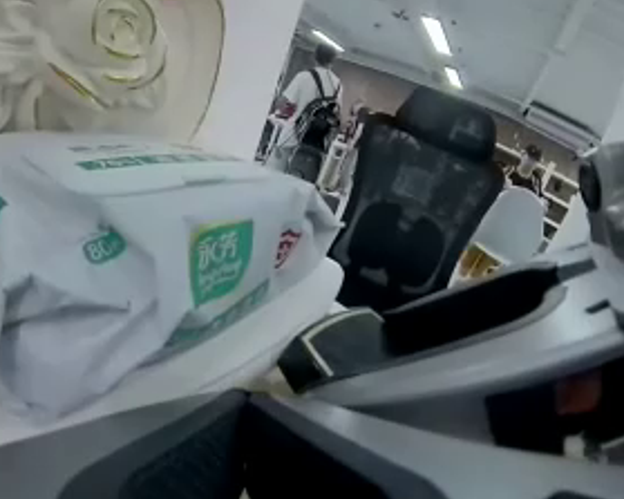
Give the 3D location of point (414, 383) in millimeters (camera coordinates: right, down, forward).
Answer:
(26, 33, 82)

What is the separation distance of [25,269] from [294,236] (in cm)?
10.8

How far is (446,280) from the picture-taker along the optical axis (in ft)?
3.999

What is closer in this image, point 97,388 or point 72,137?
point 97,388

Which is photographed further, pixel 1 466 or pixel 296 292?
pixel 296 292

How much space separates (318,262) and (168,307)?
13.0 cm

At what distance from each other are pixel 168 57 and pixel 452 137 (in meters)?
1.109

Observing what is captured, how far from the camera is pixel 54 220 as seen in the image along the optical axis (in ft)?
0.238

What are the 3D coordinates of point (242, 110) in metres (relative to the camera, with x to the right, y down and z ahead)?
(-0.064, -0.135, 0.305)

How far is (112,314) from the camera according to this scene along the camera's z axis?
73mm

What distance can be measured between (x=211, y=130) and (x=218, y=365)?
224 millimetres

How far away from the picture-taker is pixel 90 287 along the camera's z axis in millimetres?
69

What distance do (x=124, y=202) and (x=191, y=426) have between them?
65mm

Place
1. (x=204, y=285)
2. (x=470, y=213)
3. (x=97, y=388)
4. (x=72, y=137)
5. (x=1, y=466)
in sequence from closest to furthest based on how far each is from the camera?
(x=1, y=466)
(x=97, y=388)
(x=204, y=285)
(x=72, y=137)
(x=470, y=213)

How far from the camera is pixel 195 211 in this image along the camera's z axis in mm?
98

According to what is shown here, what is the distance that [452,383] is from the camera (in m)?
0.077

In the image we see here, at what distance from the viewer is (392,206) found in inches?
46.11

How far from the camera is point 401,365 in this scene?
92 millimetres

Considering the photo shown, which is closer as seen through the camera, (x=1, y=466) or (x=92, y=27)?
(x=1, y=466)

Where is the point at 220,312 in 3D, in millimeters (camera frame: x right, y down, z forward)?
(-28, 20, 103)

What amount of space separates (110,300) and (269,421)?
5.6 centimetres

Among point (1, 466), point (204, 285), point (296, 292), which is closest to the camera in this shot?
point (1, 466)

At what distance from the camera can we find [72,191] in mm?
80
